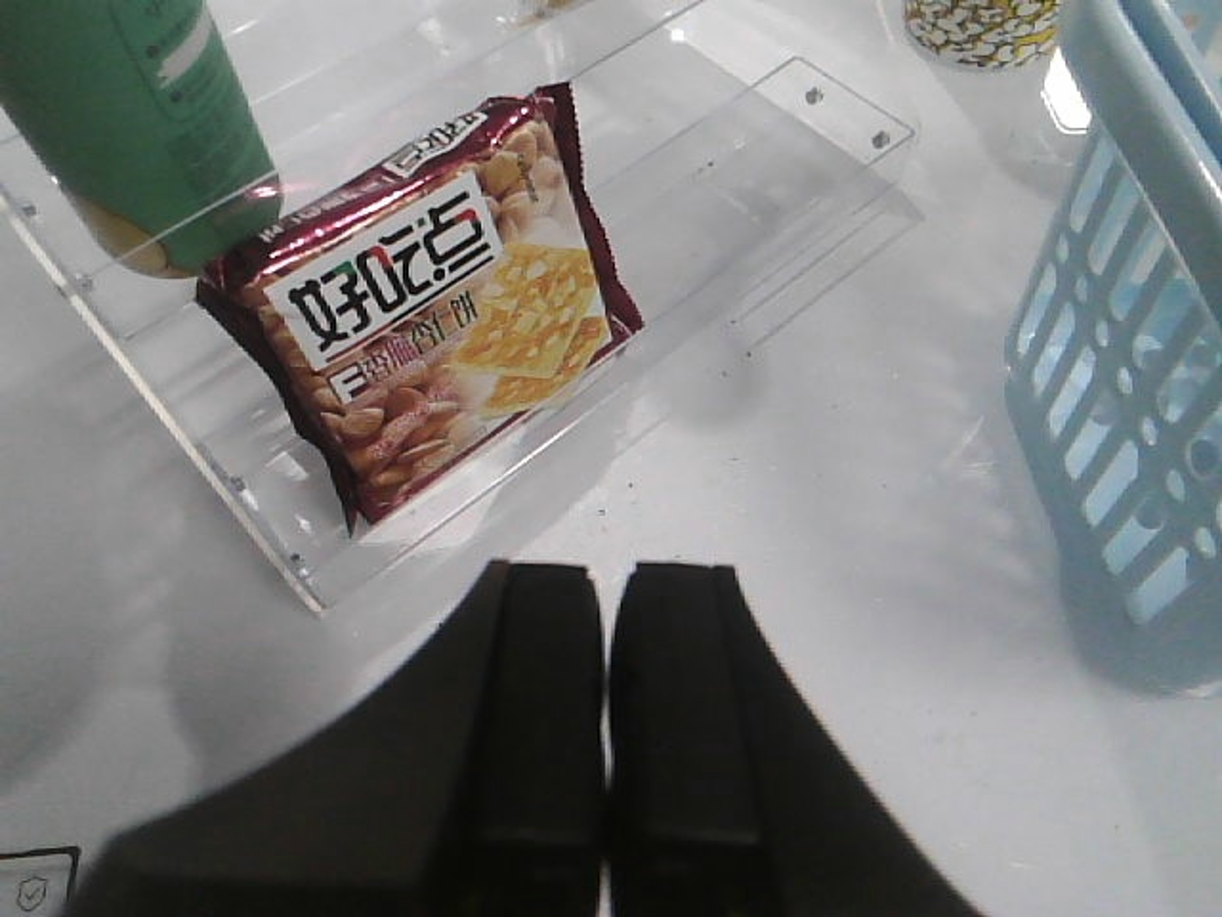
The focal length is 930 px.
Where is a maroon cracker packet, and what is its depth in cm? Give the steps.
Location: (430, 300)
Edges: (283, 398), (587, 197)
Size in pixels = √((587 − 283)² + (398 − 197)²) = 364 px
Real size ≈ 13.3 cm
Distance from the camera = focal length × real size ÷ size in pixels = 930 × 13.3 ÷ 364 = 34.0 cm
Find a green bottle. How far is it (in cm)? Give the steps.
Location: (121, 90)
Edges: (42, 159), (236, 78)
Size in pixels = √((236 − 42)² + (159 − 78)²) = 210 px
Real size ≈ 6.2 cm
Distance from the camera = focal length × real size ÷ size in pixels = 930 × 6.2 ÷ 210 = 27.5 cm
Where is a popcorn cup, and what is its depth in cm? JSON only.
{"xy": [974, 33], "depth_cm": 50.2}
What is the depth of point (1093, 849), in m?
0.316
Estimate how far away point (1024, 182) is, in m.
0.477
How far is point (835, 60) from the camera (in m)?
0.530
